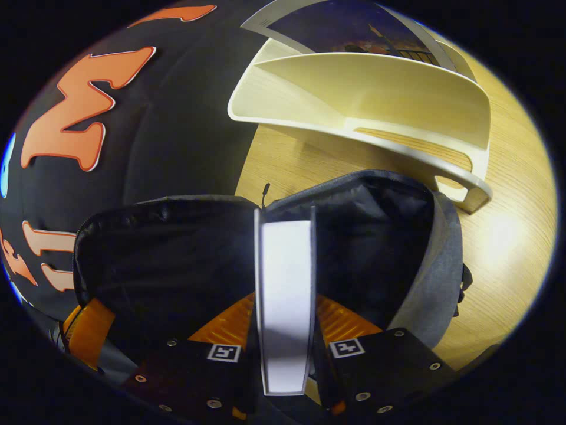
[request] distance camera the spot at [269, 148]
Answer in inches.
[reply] 16.8 in.
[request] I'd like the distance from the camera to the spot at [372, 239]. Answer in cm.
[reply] 25.6 cm.
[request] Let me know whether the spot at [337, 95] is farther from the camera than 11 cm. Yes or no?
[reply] Yes.
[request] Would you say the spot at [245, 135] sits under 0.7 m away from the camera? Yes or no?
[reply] Yes.
